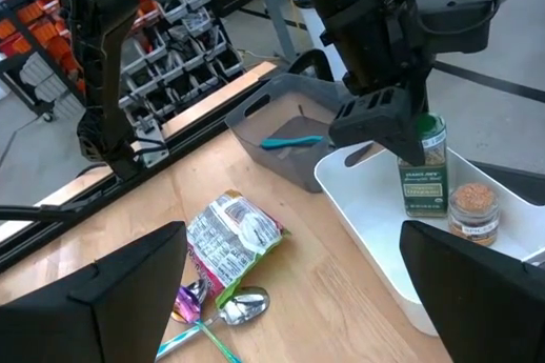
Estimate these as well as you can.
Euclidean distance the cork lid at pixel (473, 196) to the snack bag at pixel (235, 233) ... 26 cm
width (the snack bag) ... 11 cm
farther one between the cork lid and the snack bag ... the snack bag
